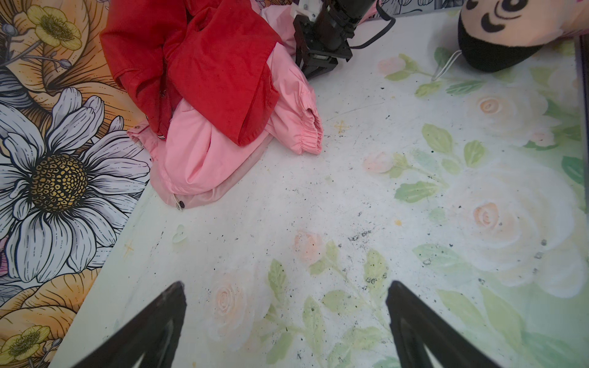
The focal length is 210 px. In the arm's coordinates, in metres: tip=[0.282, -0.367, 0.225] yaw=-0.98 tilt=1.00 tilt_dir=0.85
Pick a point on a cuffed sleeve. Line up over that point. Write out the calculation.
Cuffed sleeve: at (306, 134)
Going straight down, the gripper lands at: (346, 293)
Error right in the image: about -0.027 m
Error up in the image: about 0.212 m
Image right, in the arm's axes = (cos(yaw), sin(yaw)) = (cos(-0.98), sin(-0.98)) = (0.557, -0.830)
Image up, in the arm's axes = (-sin(yaw), cos(yaw)) = (0.830, 0.557)
Move = error right * image right + error up * image up = -0.027 * (0.557, -0.830) + 0.212 * (0.830, 0.557) = (0.161, 0.140) m
Target = tip + move = (0.282, -0.367) + (0.161, 0.140) = (0.443, -0.227) m
Length of the move = sqrt(0.161^2 + 0.140^2) = 0.213 m
Lined up before moving (within 0.02 m)? 0.213 >= 0.02, so no
